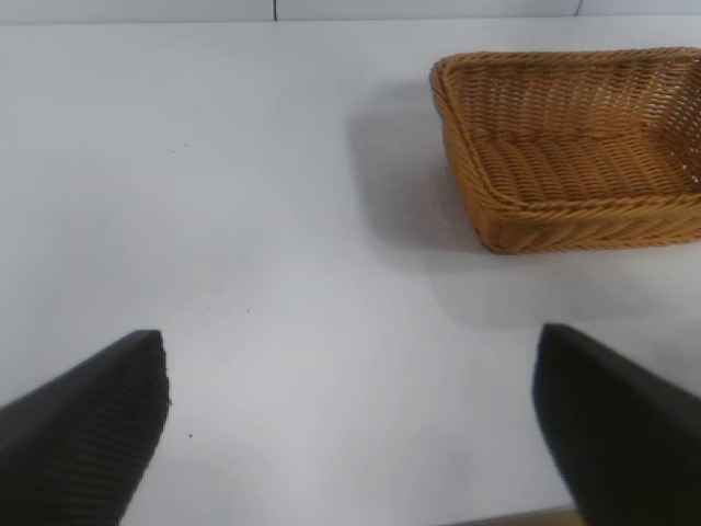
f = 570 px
[request] farther from camera: the spot at pixel (404, 270) or the spot at pixel (381, 75)? Reply in plain English.
[reply] The spot at pixel (381, 75) is more distant.
[request] Tell me the distance between the camera and the spot at pixel (13, 380). In inches, please. Reply in plain English.
[reply] Approximately 14.3 inches.
[request] Report the depth value at the spot at pixel (461, 192). In inches, please. Reply in plain English.
[reply] The depth is 17.8 inches.
[request] Please report the distance between the lens and the spot at pixel (579, 345). In inches, please. Reply in plain English.
[reply] I'd estimate 4.2 inches.
[request] Which one is deeper in the image, the spot at pixel (654, 170) or the spot at pixel (671, 442)? Reply in plain English.
[reply] Farther: the spot at pixel (654, 170)
